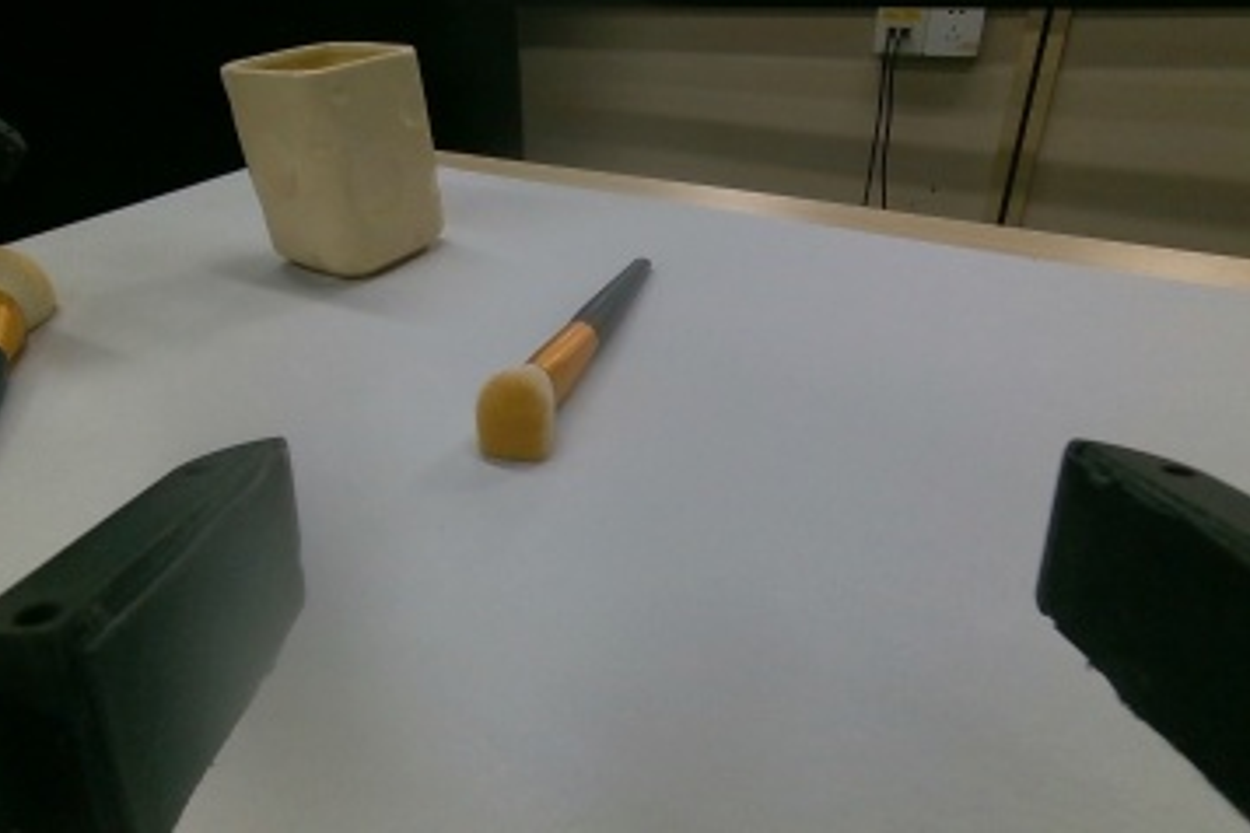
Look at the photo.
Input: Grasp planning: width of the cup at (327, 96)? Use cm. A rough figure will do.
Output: About 9cm.
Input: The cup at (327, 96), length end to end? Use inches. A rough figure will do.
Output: About 5in.
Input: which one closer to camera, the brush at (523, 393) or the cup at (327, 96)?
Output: The brush.
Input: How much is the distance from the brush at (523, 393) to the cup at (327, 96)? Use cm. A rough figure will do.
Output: About 20cm.
